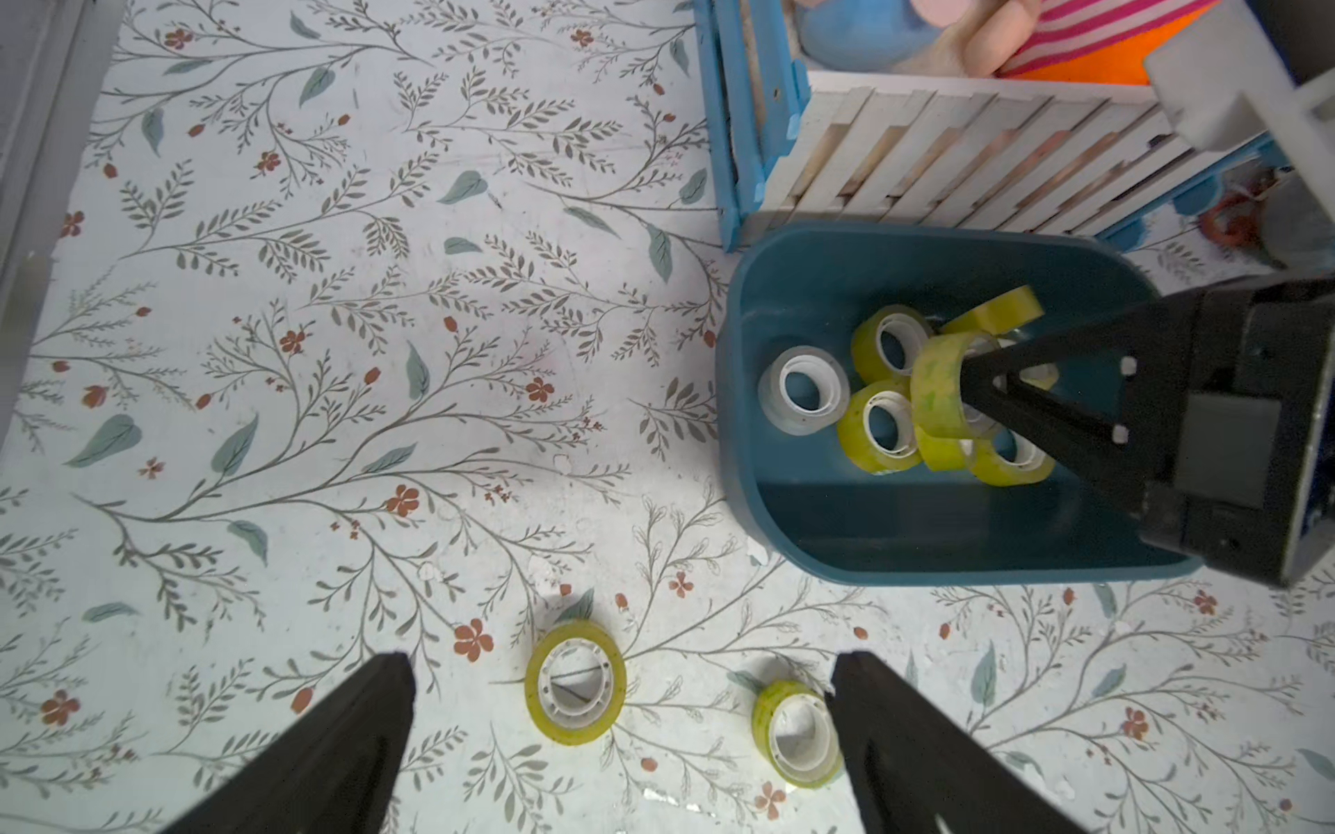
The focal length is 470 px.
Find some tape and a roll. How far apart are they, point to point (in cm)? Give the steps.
Tape: pixel (577, 667), depth: about 23.5 cm
Roll: pixel (873, 459), depth: about 26.2 cm
Difference in the image plane: about 18.9 cm
Depth difference = 26.2 - 23.5 = 2.7 cm
Total distance = sqrt(difference in the image plane^2 + depth difference^2) = sqrt(18.9^2 + 2.7^2) = 19.1 cm
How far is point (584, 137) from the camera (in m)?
0.311
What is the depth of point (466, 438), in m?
0.257
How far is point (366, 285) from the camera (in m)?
0.271
